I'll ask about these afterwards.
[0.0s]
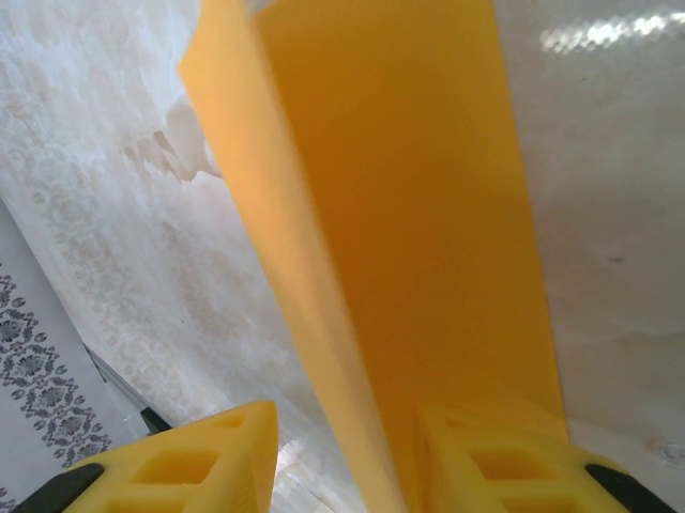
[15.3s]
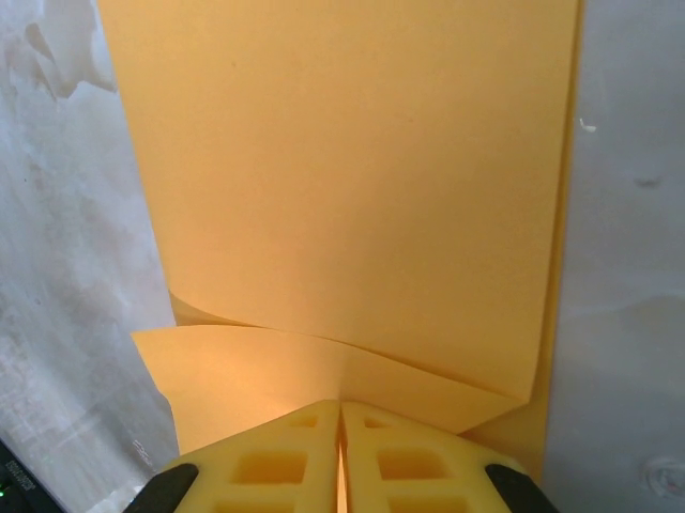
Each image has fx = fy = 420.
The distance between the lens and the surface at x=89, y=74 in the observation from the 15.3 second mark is 10.9 cm.
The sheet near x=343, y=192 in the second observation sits 7.3 cm from the camera.
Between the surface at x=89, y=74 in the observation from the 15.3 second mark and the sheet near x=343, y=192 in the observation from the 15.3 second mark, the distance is 8.4 cm.
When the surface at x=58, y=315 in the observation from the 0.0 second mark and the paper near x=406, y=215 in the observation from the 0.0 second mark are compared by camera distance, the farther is the surface at x=58, y=315 in the observation from the 0.0 second mark.
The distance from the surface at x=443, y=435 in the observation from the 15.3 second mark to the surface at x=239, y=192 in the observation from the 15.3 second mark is 6.1 cm.
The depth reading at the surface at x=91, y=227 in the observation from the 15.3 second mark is 13.5 cm.
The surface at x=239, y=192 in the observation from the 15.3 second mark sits 8.8 cm from the camera.
